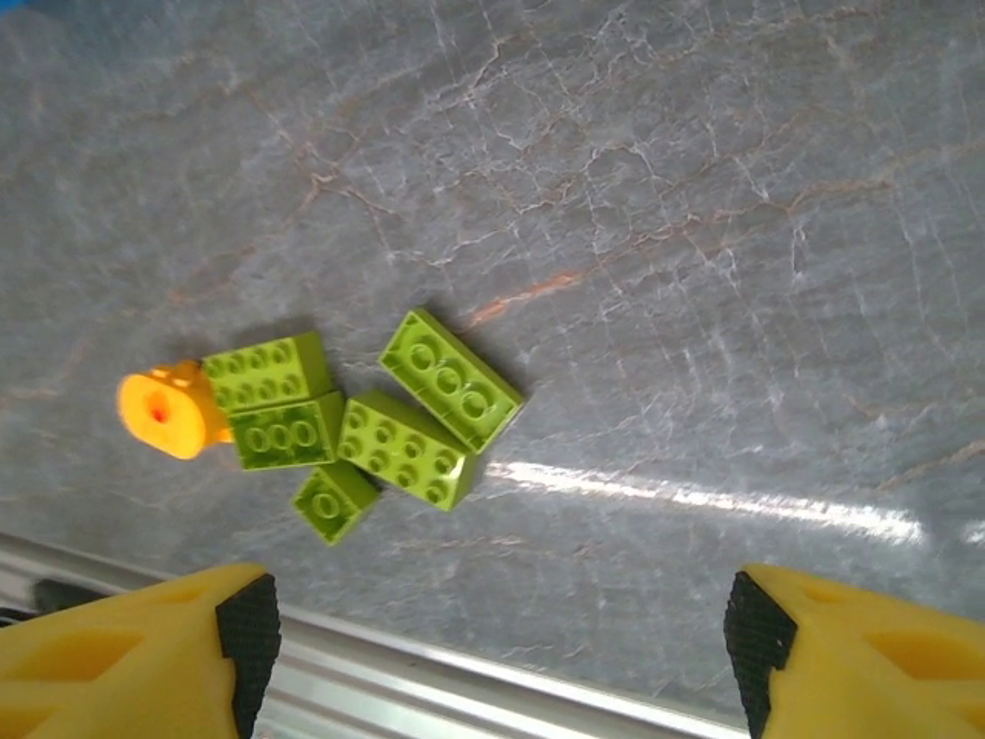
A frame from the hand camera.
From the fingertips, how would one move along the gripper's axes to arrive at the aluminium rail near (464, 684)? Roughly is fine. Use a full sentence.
Reaching the aluminium rail near (464, 684) means the fingers travel 1 inch to the left, 9 inches down and 6 inches forward.
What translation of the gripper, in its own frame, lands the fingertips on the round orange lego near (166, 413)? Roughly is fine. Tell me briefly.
Go 7 inches left, 4 inches down and 8 inches forward.
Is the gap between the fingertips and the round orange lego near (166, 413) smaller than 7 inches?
nope
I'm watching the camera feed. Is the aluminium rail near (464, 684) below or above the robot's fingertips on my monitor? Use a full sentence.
The aluminium rail near (464, 684) appears below the robot's fingertips in the image.
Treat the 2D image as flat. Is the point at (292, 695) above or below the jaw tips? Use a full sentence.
The point at (292, 695) appears below the jaw tips in the 2D image.
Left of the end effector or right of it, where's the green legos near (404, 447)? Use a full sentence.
With the gripper as reference, the green legos near (404, 447) sits to the left.
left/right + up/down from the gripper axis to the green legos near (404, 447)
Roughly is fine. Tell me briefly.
It's 2 inches left and 3 inches down.
